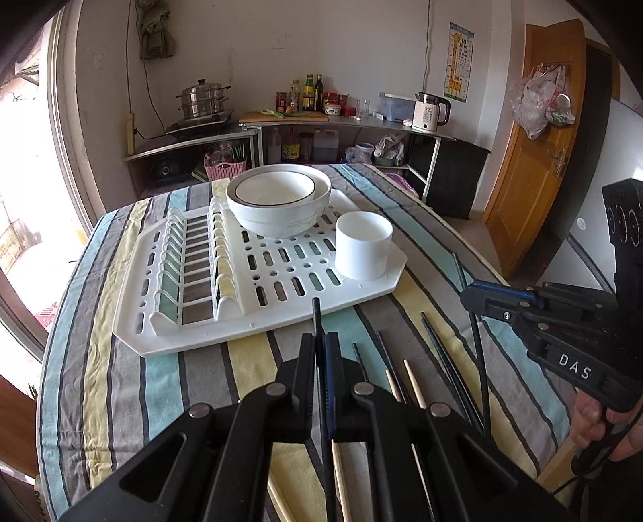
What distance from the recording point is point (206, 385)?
0.208m

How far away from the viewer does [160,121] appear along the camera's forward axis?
3.729ft

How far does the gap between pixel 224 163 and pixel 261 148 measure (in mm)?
201

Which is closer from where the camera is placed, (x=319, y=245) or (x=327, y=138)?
(x=319, y=245)

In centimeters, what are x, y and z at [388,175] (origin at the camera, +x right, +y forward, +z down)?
(48.6, 155.7, -69.6)

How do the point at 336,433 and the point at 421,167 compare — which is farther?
the point at 421,167

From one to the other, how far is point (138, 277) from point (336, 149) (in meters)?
1.440

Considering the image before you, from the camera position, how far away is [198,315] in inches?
10.21

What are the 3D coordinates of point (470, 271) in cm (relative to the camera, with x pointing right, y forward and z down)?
(24.7, 34.5, -0.8)

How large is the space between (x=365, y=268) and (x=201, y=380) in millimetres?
220

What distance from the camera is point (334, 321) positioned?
0.891 feet

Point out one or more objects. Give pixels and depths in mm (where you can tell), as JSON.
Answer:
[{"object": "black chopstick", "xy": [317, 317]}, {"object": "striped cloth", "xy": [200, 381], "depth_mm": 210}, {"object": "white cup", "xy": [363, 245], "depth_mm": 265}, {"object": "white drying rack", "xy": [281, 317], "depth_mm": 259}]

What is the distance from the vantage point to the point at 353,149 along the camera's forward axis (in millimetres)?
1452

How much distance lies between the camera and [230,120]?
3.832 ft

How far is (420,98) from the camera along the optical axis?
1.015m

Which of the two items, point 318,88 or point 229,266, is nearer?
point 229,266

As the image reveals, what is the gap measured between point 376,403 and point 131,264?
393 millimetres

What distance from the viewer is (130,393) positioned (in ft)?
0.604
